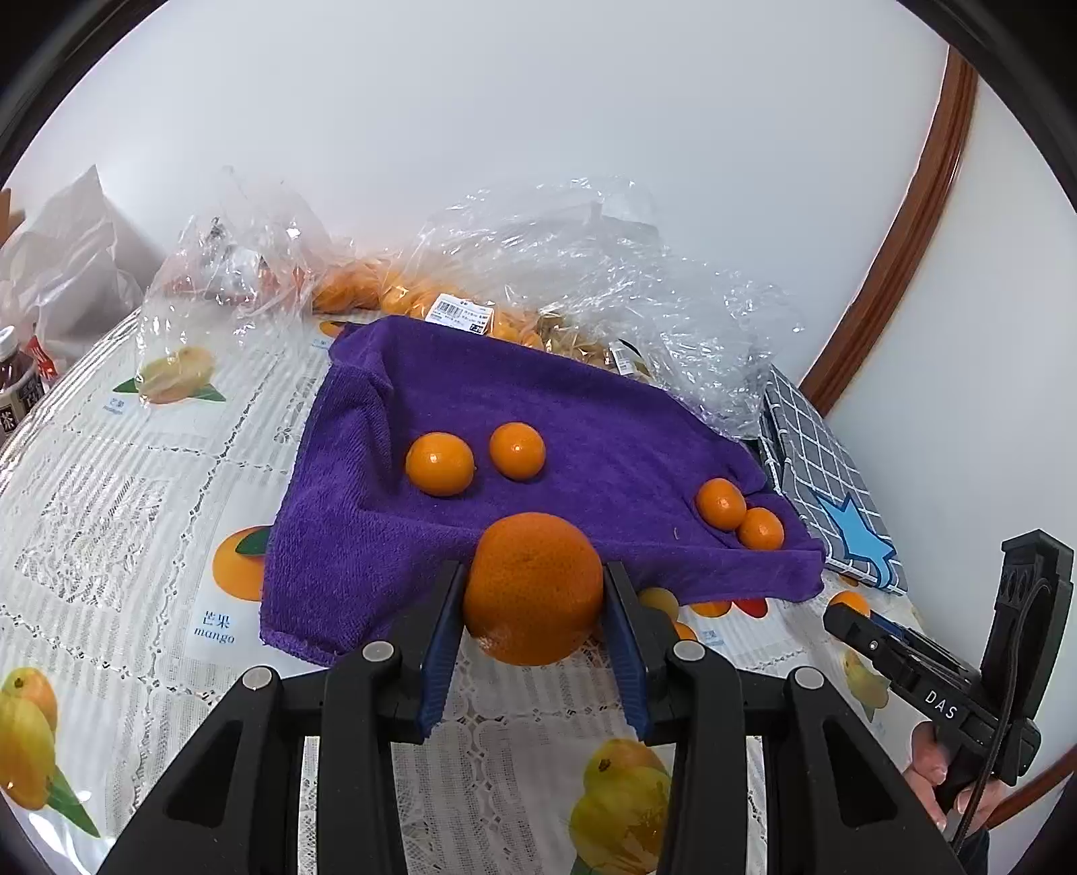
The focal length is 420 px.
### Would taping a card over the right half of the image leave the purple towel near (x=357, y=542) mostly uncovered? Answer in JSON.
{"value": "yes"}

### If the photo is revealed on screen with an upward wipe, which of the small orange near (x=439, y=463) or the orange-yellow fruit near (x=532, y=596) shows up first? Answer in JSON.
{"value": "the orange-yellow fruit"}

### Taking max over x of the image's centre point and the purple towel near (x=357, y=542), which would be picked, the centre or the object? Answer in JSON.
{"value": "the centre"}

